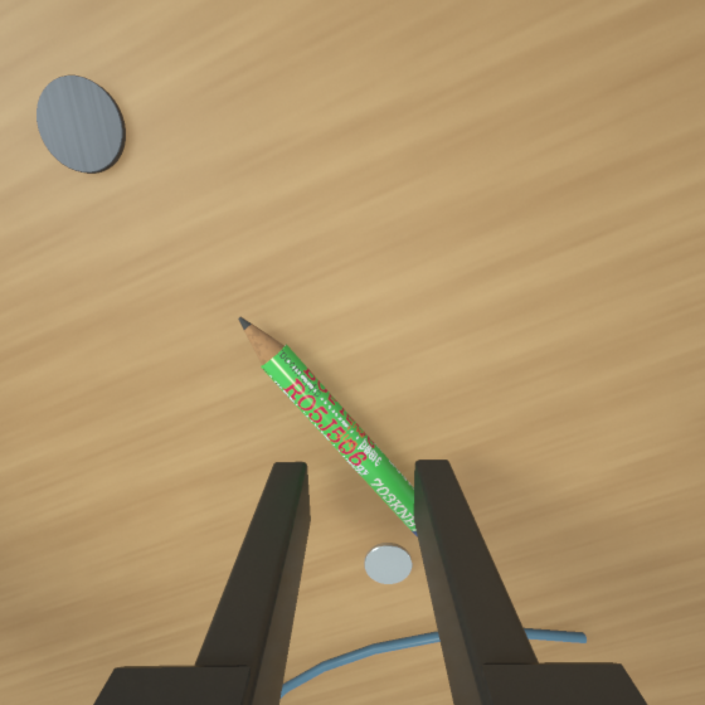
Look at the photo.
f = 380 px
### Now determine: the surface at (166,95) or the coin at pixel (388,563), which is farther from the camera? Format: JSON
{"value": "coin at pixel (388,563)"}

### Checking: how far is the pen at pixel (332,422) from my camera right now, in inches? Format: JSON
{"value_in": 4.7}

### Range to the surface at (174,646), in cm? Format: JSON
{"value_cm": 16.2}

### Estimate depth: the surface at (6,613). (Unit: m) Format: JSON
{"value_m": 0.160}

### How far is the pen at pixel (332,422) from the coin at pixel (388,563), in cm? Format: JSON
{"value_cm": 6.6}

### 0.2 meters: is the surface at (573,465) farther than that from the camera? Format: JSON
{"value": false}

